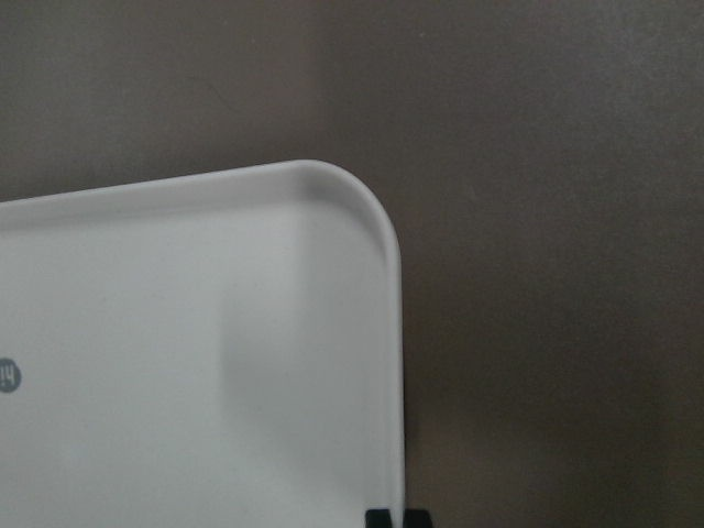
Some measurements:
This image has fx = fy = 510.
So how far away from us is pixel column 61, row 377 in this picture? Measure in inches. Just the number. 9.8
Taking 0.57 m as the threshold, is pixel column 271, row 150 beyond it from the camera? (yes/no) No.
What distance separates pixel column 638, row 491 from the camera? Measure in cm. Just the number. 16.9
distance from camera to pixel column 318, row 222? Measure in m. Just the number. 0.221
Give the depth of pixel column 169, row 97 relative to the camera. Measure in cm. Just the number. 26.7
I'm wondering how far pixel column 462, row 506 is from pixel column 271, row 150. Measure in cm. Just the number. 17.2
